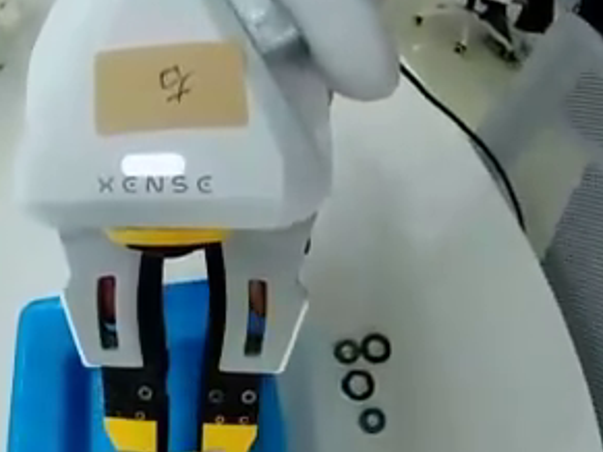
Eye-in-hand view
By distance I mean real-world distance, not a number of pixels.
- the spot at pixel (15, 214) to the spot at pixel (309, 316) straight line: 233 mm.
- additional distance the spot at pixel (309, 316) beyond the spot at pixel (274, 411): 79 mm.
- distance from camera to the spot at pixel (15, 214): 282 mm.
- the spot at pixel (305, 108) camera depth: 90 mm.
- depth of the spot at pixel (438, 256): 299 mm.
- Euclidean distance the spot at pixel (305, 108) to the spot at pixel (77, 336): 111 mm.
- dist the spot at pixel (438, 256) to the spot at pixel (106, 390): 235 mm.
